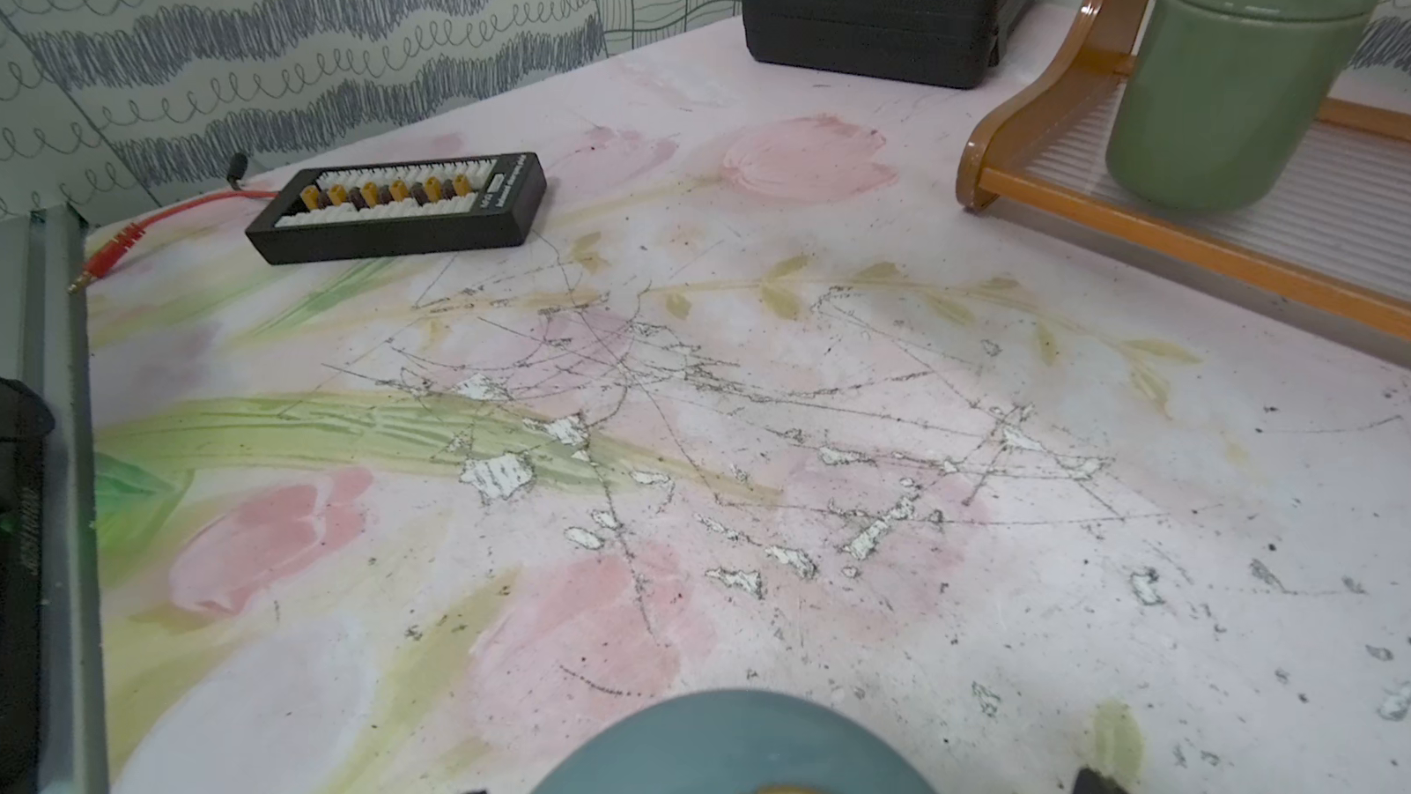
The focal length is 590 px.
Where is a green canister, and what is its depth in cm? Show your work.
Pixel: (1255, 32)
Opposite edges: (1148, 28), (1316, 110)
Size in the image = sqrt((1316 - 1148)**2 + (110 - 28)**2) = 187 px
Actual size ~ 7.3 cm
Depth = focal length * actual size / size in the image = 590 * 7.3 / 187 = 23.0 cm
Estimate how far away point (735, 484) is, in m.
0.216
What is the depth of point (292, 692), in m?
0.177
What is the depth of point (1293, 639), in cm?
17.2
